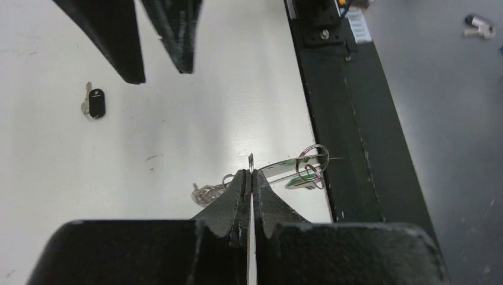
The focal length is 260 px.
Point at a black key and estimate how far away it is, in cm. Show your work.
Location: (96, 103)
Opposite edges: (90, 118), (98, 88)
Apparent size = √((98 − 90)² + (118 − 88)²) = 31 px
Physical size ≈ 4.8 cm
Distance = focal length × physical size ÷ apparent size = 260 × 4.8 ÷ 31 = 40.3 cm
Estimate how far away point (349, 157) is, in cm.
36.8
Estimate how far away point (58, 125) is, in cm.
37.1
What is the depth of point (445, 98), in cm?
39.9
